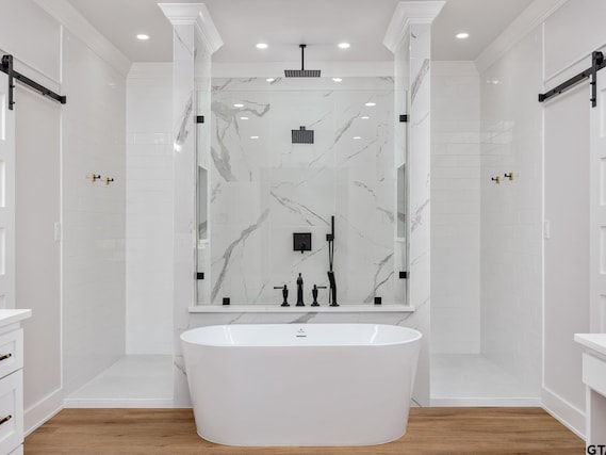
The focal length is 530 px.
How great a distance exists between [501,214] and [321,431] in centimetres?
247

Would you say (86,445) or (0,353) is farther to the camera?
(86,445)

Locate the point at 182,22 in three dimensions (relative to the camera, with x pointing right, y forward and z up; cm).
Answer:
(-84, 365, 142)

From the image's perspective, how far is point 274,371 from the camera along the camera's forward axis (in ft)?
9.64

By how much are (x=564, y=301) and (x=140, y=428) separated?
2.77 meters

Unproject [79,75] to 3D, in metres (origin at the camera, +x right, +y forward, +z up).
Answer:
(-1.68, 3.94, 1.14)

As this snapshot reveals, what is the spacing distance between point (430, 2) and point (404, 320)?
2.16 meters

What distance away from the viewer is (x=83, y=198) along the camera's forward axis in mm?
4027

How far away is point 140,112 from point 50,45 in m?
1.51

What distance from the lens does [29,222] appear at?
128 inches

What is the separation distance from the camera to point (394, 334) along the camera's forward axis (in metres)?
3.47

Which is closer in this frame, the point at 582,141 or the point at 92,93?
the point at 582,141

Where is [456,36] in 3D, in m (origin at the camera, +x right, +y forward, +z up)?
(1.23, 4.23, 1.53)

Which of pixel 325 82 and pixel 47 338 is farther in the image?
pixel 325 82

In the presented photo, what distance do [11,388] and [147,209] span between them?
9.89ft

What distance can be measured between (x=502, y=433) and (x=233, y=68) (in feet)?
11.5

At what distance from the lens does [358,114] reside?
13.8 ft

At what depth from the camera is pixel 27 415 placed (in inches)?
124

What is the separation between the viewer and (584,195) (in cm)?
309

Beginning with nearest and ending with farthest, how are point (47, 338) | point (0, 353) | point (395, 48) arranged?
point (0, 353) → point (47, 338) → point (395, 48)

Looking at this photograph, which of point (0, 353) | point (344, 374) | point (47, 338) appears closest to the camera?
point (0, 353)

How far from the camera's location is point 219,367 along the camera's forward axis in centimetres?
294

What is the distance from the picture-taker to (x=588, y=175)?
304cm
